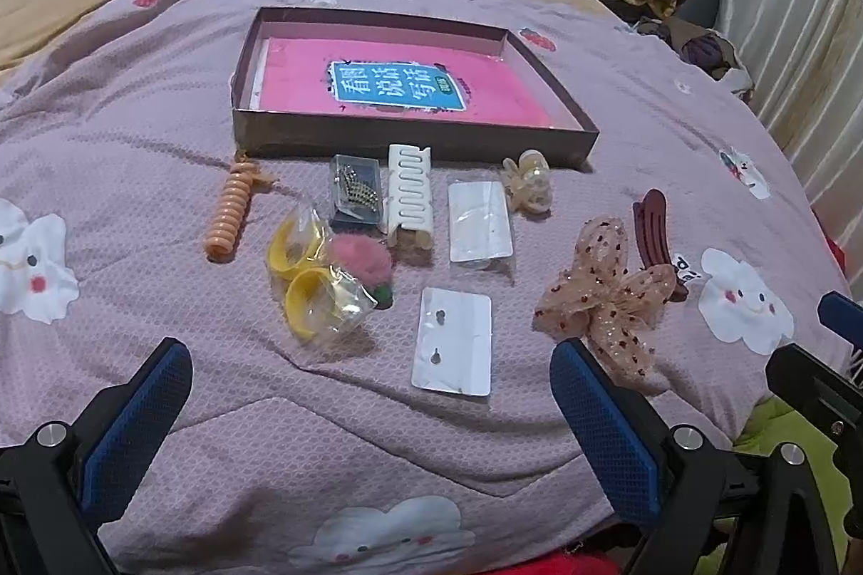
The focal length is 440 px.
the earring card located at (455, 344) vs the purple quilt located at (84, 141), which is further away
The purple quilt
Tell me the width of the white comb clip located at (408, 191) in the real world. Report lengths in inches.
1.1 inches
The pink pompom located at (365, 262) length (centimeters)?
4.3 centimeters
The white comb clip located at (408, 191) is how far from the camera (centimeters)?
26.7 centimeters
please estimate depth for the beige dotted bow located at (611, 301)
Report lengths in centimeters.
23.9 centimeters
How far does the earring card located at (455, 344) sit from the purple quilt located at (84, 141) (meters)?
0.313 meters
